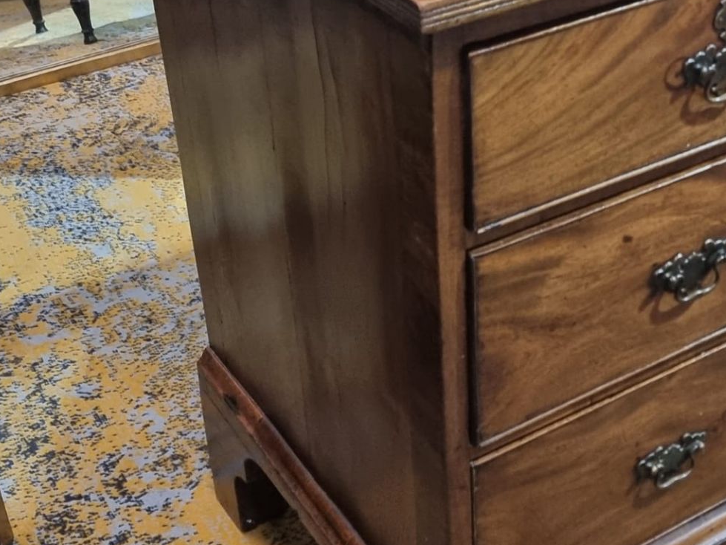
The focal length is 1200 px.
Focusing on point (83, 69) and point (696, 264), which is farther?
point (83, 69)

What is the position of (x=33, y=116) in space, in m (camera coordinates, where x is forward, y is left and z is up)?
(2.71, 0.72, 0.35)

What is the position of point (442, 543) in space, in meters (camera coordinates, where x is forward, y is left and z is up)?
(1.14, -0.08, -0.25)

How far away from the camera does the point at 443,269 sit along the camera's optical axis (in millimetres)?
951

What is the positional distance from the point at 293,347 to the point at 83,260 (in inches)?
38.6

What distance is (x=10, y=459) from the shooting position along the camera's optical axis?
181 centimetres

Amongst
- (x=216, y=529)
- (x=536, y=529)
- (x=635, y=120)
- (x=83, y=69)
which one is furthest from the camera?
(x=83, y=69)

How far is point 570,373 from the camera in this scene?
3.55 feet

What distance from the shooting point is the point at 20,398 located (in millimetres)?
1916

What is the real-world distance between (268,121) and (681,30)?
0.42 m

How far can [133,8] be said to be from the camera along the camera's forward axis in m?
3.07

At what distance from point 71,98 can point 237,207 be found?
156cm

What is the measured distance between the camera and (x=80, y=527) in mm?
1683

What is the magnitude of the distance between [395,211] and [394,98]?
11 cm

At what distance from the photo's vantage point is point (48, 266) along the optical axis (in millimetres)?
2208

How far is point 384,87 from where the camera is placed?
0.92 m

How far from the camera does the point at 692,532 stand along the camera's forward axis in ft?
4.28

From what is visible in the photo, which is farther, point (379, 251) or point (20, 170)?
point (20, 170)

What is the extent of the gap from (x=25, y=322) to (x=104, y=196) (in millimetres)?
401

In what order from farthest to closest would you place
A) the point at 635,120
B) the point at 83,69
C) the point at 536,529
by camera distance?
1. the point at 83,69
2. the point at 536,529
3. the point at 635,120

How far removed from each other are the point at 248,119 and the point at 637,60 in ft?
1.42

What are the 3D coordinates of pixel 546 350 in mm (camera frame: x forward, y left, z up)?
(1053, -161, -68)
